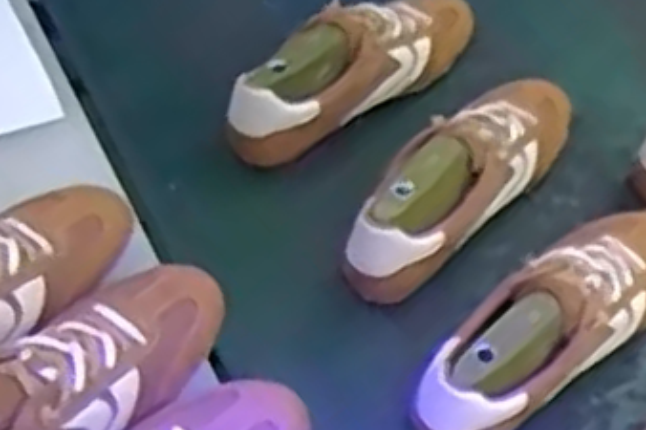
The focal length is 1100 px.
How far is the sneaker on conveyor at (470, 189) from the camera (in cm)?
83.3
